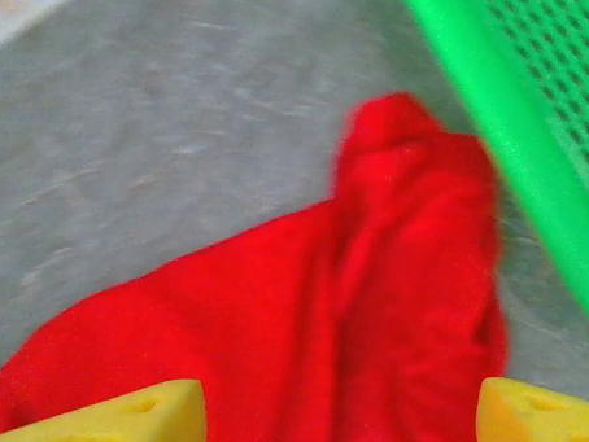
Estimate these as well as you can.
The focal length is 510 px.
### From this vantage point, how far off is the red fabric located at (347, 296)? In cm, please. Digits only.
24.5

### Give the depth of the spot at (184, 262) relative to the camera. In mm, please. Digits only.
273

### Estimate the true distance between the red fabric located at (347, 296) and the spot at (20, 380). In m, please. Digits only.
0.182

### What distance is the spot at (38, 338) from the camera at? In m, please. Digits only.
0.288

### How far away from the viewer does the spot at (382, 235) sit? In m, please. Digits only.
0.243

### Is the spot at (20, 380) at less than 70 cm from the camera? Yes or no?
Yes.

